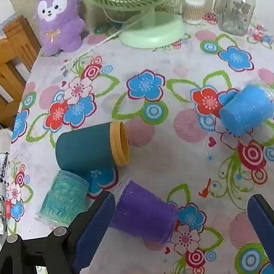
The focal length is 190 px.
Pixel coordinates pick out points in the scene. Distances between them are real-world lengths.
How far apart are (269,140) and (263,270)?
0.22 metres

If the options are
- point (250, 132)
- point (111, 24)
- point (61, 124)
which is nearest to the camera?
point (250, 132)

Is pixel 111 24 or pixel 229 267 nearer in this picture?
pixel 229 267

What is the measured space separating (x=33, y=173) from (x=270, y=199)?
419 millimetres

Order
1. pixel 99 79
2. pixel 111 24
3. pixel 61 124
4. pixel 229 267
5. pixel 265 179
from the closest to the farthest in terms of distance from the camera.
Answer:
pixel 229 267
pixel 265 179
pixel 61 124
pixel 99 79
pixel 111 24

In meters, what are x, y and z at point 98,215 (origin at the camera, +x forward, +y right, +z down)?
(0.098, -0.023, 0.043)

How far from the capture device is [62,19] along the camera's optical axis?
1.248ft

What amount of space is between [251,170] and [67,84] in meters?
0.41

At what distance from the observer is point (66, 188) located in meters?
0.24

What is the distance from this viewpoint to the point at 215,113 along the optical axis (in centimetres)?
30.7

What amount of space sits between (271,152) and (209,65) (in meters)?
0.23

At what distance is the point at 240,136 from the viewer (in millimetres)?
279

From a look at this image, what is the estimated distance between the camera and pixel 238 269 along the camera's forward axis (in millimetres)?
190

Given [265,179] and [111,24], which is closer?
[265,179]

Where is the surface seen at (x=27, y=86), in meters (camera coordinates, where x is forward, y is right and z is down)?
(0.436, -0.309, -0.136)

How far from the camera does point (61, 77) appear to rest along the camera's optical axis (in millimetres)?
418

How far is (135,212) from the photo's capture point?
20.0 centimetres

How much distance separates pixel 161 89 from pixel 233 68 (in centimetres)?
16.9

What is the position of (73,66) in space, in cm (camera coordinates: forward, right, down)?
(42.6, -16.6, -17.1)

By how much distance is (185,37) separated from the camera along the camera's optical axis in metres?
0.41

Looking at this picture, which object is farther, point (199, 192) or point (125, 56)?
point (125, 56)

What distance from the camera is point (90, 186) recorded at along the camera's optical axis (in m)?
0.29

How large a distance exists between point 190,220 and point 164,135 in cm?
14.2
